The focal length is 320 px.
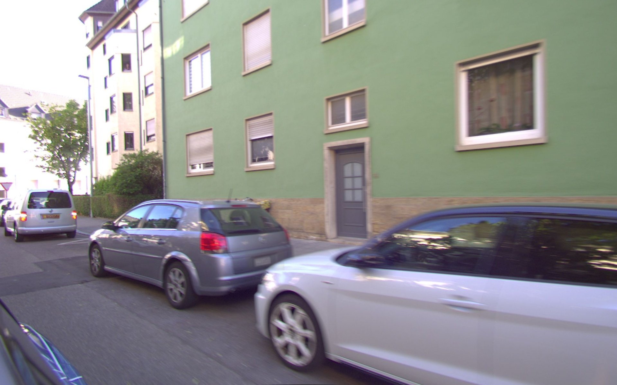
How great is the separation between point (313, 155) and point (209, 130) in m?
5.10

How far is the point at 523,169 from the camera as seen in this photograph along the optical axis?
5360mm

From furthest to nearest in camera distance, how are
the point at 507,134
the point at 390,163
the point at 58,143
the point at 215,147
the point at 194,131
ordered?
the point at 58,143
the point at 194,131
the point at 215,147
the point at 390,163
the point at 507,134

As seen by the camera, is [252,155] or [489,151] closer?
[489,151]

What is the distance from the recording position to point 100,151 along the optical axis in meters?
28.2

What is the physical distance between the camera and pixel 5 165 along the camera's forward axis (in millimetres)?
40378

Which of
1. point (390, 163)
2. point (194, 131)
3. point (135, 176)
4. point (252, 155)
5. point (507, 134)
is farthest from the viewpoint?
point (135, 176)

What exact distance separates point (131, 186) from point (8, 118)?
129 feet

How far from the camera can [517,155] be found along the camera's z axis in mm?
5403

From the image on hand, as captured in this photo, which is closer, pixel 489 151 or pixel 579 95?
pixel 579 95

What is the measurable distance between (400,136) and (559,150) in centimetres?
267

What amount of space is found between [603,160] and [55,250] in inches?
488

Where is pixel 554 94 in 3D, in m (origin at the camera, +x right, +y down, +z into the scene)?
(3.97, -1.49, 5.08)

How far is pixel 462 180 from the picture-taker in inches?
236

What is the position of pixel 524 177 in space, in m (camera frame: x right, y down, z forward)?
(3.69, -0.23, 5.37)

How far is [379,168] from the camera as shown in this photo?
7.09 m

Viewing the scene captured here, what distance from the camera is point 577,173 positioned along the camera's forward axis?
4936mm

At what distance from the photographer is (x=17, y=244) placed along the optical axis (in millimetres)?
10562

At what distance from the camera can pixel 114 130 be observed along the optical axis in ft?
75.9

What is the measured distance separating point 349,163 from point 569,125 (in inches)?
167

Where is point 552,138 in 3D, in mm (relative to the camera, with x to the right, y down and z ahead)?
(3966, -823, 5117)

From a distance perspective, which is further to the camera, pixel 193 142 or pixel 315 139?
pixel 193 142

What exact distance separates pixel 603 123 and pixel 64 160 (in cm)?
3819
